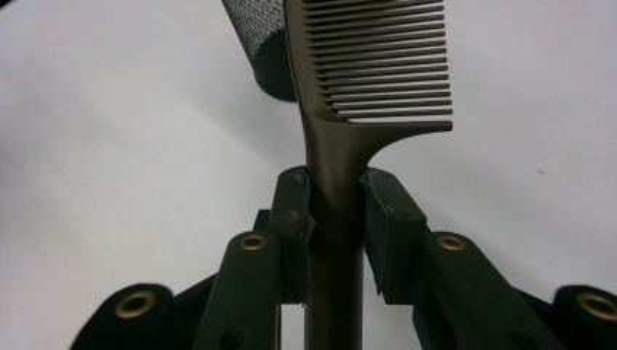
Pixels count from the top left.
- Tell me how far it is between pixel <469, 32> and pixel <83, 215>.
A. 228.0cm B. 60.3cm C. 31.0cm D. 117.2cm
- C
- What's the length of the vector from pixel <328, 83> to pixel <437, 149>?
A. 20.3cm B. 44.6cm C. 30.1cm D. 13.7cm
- D
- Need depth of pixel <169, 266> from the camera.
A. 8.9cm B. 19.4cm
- B
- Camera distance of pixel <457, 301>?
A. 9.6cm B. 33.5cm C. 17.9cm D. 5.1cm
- D
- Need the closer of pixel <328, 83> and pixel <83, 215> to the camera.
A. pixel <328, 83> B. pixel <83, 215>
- A
